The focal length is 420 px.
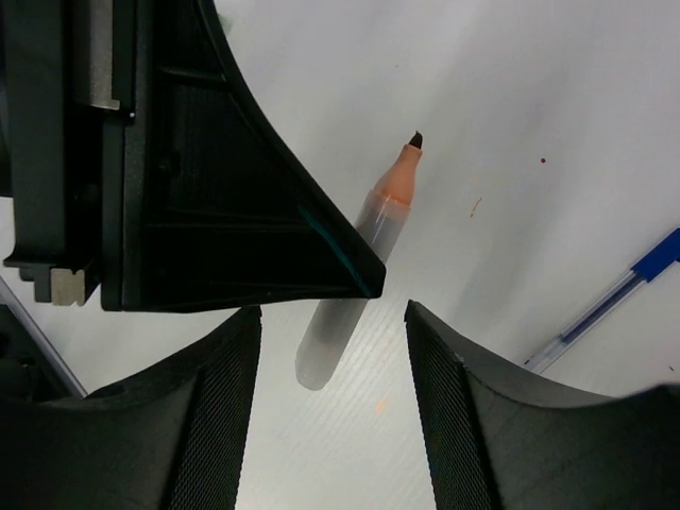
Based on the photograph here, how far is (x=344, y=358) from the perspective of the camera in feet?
0.889

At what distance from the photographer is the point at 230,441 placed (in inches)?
4.18

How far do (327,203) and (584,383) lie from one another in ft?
0.578

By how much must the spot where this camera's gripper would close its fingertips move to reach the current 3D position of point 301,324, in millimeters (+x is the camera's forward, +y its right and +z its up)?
(139, -24, -27)

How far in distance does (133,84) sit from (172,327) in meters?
0.276

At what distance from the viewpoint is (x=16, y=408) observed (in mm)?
41

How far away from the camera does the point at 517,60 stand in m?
0.251

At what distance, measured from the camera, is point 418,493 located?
9.43 inches

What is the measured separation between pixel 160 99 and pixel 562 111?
0.223 m

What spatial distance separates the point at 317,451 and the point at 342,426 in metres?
0.025

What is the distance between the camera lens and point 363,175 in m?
0.284

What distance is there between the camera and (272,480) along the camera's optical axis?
11.00 inches

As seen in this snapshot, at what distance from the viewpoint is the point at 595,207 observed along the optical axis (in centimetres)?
22.3

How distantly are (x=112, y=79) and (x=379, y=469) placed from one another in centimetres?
24.4

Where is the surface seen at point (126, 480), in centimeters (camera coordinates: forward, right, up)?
(6.0, -3.1, -3.3)

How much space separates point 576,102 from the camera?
0.234 metres

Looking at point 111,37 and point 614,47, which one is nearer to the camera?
point 111,37

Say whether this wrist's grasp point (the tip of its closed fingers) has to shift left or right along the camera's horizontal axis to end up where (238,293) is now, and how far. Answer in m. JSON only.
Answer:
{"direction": "left", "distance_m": 0.028}

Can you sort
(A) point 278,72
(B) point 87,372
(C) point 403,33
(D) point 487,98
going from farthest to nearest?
(B) point 87,372
(A) point 278,72
(C) point 403,33
(D) point 487,98

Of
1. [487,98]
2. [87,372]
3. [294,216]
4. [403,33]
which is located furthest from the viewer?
[87,372]

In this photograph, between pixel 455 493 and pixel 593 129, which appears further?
pixel 593 129

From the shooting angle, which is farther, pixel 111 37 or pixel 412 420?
pixel 412 420

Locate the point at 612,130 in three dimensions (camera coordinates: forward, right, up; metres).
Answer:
(0.225, 0.150, 0.069)

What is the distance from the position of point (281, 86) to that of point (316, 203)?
234 millimetres

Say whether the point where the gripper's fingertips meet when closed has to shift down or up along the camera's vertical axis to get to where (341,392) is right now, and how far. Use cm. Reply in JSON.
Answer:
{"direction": "down", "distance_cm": 6.7}

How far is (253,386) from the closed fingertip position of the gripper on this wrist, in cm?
3.6

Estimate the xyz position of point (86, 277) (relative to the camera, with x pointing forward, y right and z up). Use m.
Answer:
(0.096, -0.059, -0.005)
